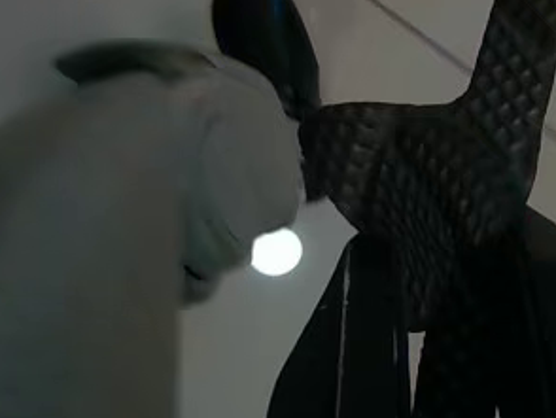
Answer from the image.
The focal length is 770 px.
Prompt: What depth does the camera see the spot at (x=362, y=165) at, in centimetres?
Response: 9.9cm

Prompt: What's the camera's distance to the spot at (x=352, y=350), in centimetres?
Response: 8.0cm

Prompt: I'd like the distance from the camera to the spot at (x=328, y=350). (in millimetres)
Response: 83mm

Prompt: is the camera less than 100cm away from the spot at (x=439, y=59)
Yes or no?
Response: yes

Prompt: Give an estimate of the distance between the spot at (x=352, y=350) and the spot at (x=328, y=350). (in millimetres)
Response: 3mm

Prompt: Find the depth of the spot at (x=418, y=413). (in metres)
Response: 0.090m

